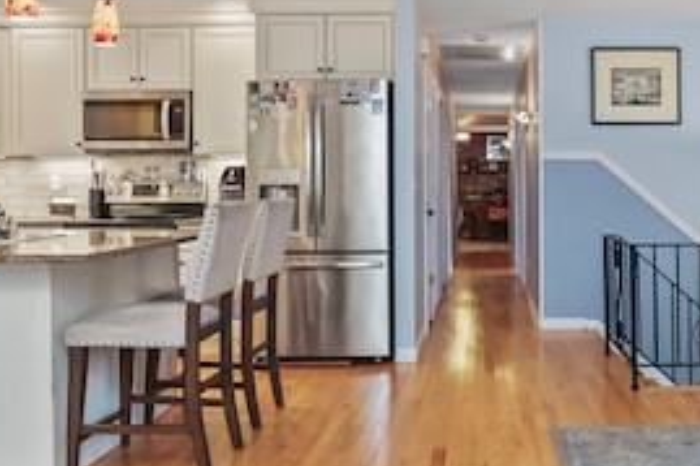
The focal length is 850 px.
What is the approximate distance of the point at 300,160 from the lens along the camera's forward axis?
544 cm

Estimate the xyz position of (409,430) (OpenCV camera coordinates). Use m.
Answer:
(0.29, 0.89, 3.86)

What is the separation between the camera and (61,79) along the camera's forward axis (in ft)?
21.4

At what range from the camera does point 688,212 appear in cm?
646

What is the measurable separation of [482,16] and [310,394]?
10.8 ft

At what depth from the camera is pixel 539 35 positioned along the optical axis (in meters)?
6.51

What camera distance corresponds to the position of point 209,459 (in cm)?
341

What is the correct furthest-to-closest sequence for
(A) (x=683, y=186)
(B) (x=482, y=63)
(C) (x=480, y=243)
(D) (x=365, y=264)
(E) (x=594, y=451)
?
1. (C) (x=480, y=243)
2. (B) (x=482, y=63)
3. (A) (x=683, y=186)
4. (D) (x=365, y=264)
5. (E) (x=594, y=451)

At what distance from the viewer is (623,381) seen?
464cm

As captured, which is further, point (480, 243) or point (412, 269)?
point (480, 243)

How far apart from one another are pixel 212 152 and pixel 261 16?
1.11 meters

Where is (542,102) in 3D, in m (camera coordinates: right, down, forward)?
(1.53, -1.03, 6.54)

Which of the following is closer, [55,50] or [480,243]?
[55,50]

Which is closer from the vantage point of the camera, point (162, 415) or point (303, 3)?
point (162, 415)

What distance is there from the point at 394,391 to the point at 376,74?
6.85ft

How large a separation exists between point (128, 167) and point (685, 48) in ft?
14.3

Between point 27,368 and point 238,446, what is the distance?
0.86m

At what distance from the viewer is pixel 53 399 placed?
339cm

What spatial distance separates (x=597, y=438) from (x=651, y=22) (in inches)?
161

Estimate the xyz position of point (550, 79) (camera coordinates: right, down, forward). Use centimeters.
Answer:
(160, -122, 655)

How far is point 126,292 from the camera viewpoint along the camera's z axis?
4082 millimetres

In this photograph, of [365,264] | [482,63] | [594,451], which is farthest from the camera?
[482,63]

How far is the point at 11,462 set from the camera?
340 centimetres
